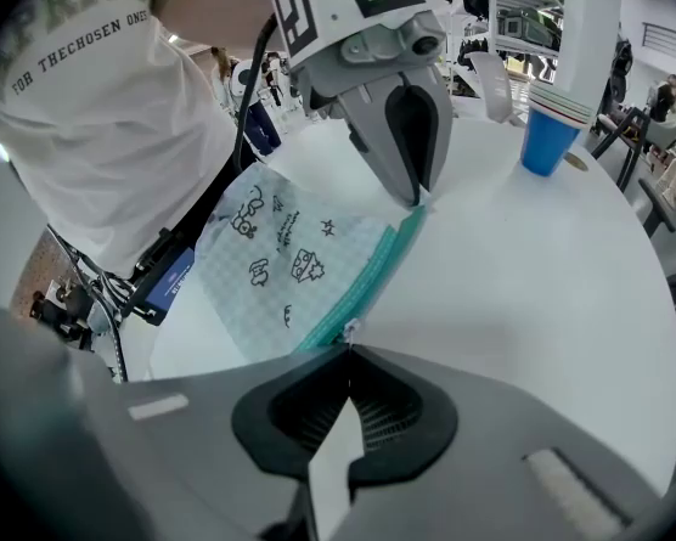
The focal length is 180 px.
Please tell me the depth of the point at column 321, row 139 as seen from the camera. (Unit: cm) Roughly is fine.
27 cm.
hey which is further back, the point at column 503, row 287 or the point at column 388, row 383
The point at column 503, row 287.
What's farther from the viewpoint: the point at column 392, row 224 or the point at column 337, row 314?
The point at column 392, row 224.
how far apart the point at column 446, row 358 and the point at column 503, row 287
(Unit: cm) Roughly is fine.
6 cm.
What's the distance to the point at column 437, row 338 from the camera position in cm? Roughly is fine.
10 cm.
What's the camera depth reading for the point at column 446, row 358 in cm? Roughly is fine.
9 cm.
